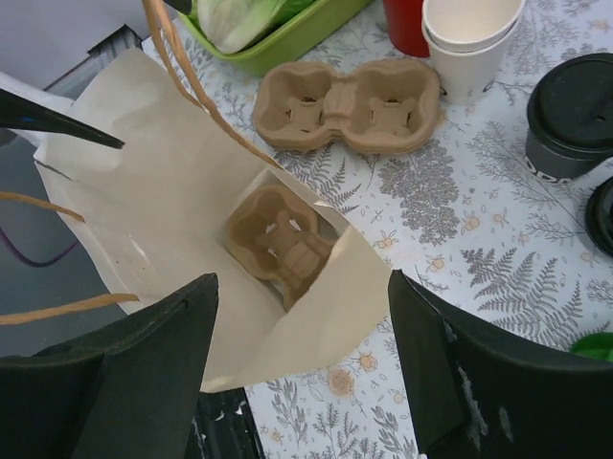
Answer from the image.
The left-right offset of the round black lid located at [573, 100] with respect to the end effector is 21.5 cm right.
From the fingertips, the distance to the dark cup located at [569, 141] comes to 27.4 cm.
